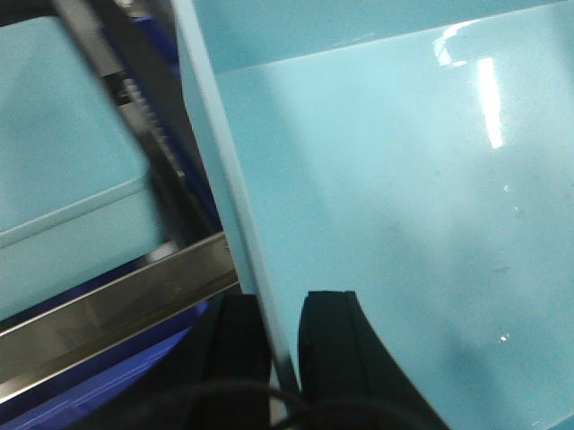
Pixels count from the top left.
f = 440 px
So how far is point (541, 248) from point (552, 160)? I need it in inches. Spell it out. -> two inches
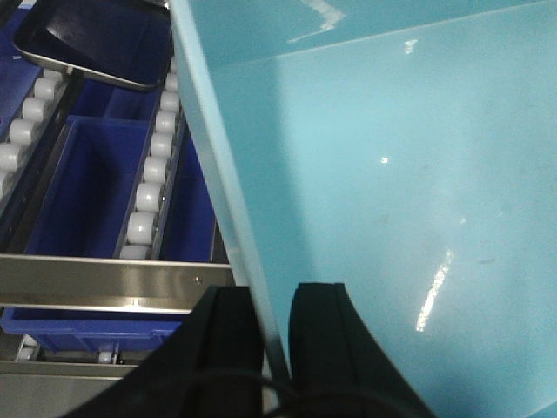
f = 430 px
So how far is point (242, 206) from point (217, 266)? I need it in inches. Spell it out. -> ten inches
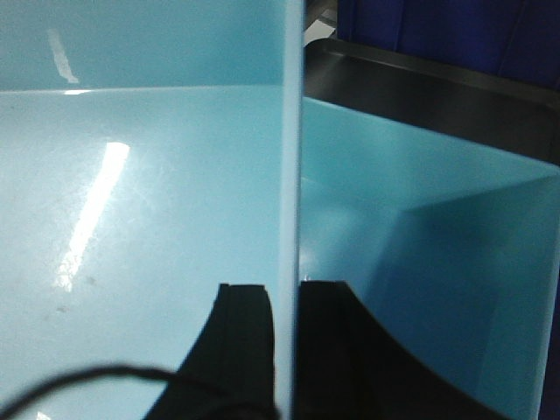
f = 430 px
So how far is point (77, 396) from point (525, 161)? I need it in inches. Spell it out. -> twelve inches
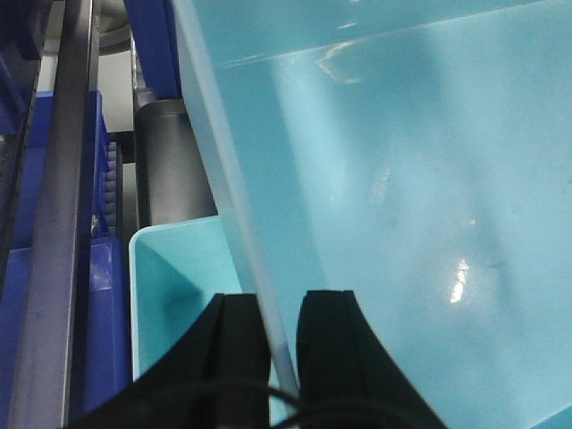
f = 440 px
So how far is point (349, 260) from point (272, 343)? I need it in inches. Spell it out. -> five inches
